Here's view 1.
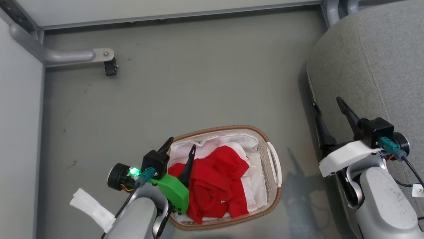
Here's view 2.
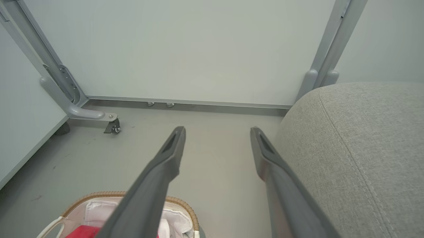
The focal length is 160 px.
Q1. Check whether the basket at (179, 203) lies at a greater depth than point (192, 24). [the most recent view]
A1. no

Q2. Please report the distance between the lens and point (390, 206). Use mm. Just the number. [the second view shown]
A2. 145

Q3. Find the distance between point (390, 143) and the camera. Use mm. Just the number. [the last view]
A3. 180

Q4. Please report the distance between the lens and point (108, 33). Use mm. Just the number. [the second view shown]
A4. 493

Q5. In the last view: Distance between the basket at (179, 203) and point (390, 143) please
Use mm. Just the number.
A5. 338

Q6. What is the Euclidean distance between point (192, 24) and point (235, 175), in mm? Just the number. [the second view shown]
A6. 460

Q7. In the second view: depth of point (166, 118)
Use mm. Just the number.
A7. 688

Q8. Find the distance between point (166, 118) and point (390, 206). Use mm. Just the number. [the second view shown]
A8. 659

